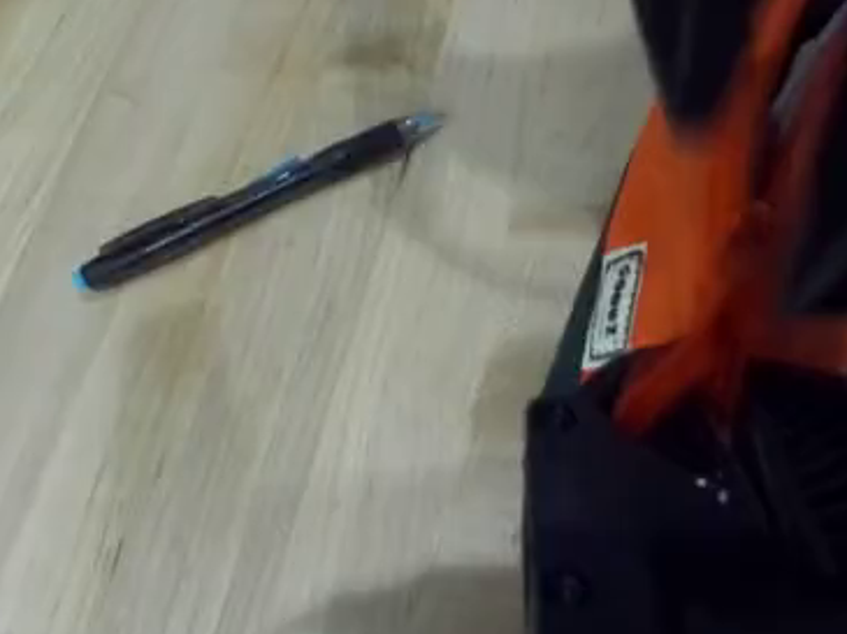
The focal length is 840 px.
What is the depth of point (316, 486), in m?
0.274
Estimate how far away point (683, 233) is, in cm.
20.0
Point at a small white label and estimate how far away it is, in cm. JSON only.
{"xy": [618, 310], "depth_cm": 21.9}
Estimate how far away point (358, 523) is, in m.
0.268
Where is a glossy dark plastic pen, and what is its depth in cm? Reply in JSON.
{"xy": [196, 224], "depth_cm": 31.2}
